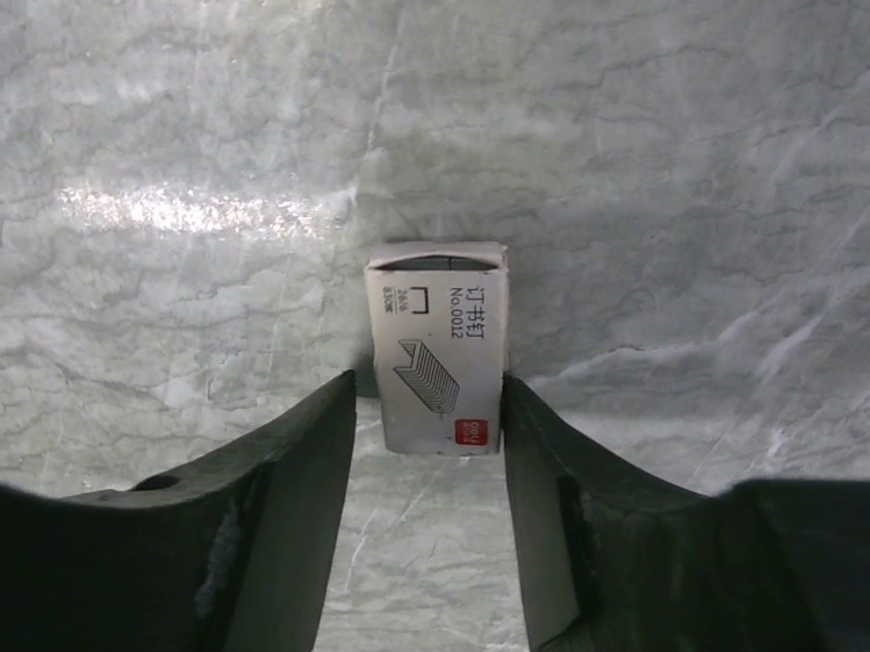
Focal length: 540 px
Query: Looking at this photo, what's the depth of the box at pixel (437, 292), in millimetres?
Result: 122
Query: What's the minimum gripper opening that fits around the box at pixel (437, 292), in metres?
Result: 0.032
